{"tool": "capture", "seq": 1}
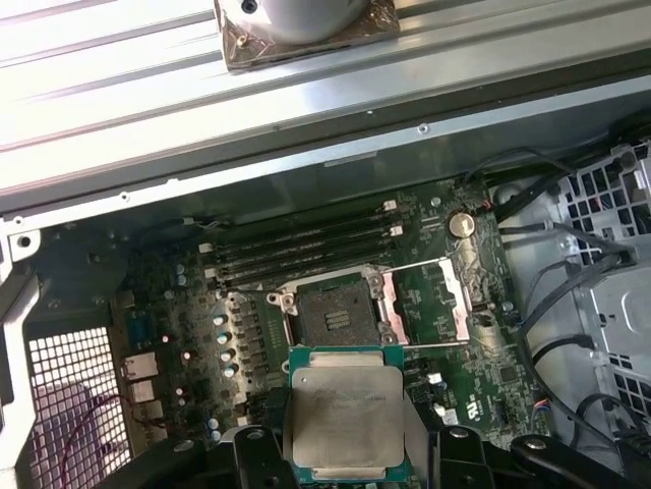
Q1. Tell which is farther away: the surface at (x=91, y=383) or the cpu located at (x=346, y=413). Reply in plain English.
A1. The more distant is the surface at (x=91, y=383).

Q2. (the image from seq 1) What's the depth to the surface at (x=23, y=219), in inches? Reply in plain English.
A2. Somewhere near 7.1 inches.

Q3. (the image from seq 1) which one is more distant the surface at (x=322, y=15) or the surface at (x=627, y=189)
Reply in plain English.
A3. The surface at (x=322, y=15) is further.

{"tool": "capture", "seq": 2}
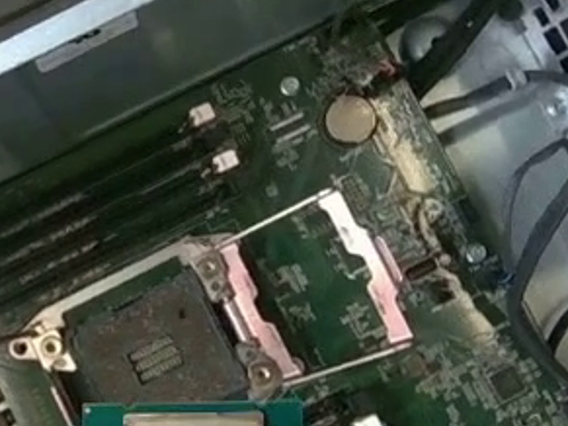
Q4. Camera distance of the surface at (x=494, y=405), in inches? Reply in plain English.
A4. 12.8 inches or so.

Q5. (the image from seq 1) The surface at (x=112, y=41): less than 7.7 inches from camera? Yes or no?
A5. No

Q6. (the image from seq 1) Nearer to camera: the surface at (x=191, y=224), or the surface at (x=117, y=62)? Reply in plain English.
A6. That would be the surface at (x=191, y=224).

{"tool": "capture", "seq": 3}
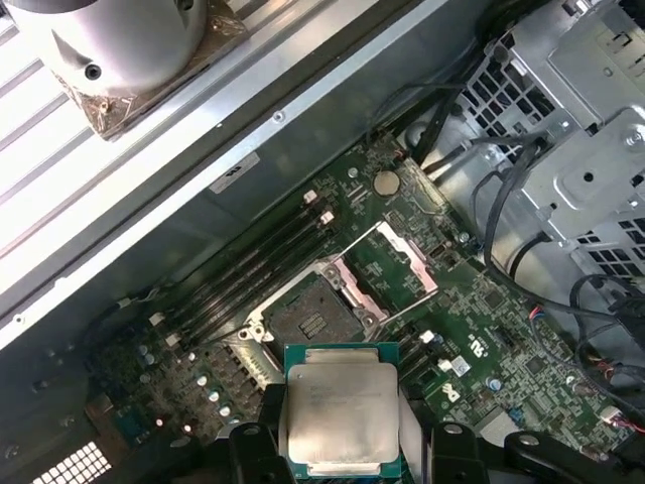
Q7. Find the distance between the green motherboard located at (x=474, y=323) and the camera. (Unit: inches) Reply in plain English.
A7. About 12.1 inches from the camera.

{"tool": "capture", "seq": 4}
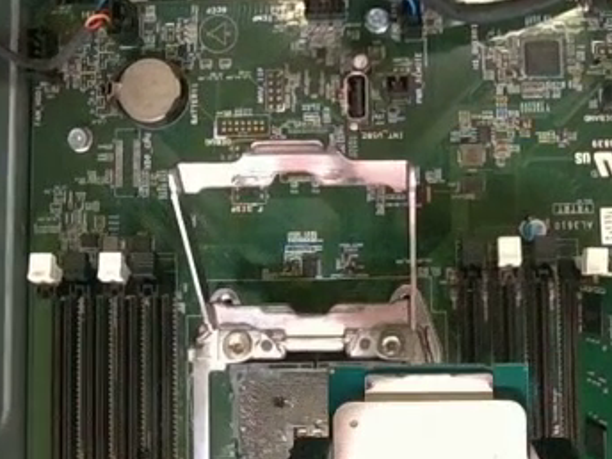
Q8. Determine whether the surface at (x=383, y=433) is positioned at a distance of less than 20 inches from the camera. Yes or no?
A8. Yes

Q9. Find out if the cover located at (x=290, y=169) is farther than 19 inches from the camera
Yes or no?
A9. No

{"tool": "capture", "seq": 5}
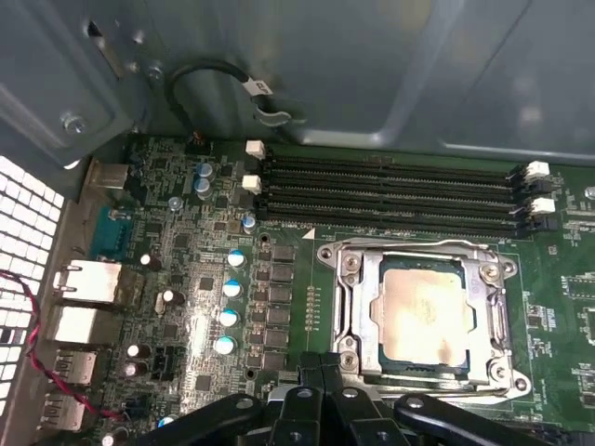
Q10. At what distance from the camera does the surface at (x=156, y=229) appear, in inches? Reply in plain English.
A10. I'd estimate 7.6 inches.

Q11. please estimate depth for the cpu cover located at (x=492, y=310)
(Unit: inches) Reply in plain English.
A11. Roughly 6.9 inches from the viewpoint.

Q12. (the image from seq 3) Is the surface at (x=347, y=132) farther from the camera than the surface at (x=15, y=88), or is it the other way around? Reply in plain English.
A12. The farther one is the surface at (x=15, y=88).

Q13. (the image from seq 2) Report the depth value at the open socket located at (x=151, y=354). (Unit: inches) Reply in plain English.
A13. Looks like 12.0 inches.

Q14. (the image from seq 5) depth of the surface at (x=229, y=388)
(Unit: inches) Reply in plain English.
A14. It's 6.7 inches away.

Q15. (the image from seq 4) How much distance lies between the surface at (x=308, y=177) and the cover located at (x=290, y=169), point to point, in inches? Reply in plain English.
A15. approx 0.2 inches

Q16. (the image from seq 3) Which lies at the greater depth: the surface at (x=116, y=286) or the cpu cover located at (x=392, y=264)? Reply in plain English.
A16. That would be the cpu cover located at (x=392, y=264).

